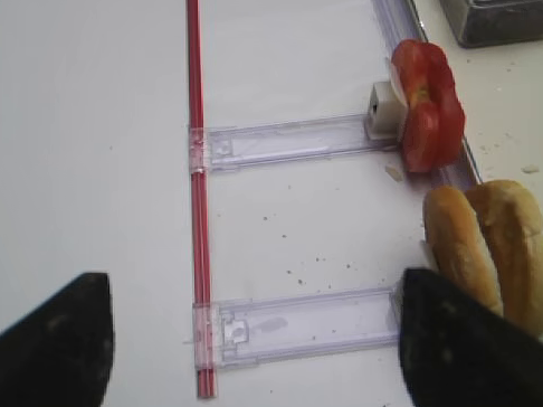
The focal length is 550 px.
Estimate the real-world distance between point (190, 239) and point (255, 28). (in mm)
207
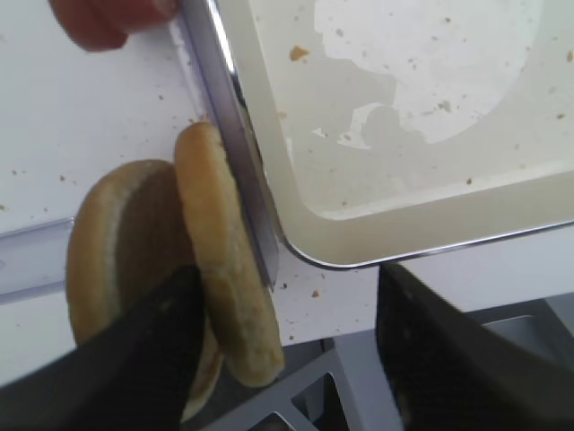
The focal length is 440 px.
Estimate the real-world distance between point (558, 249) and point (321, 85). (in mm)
139
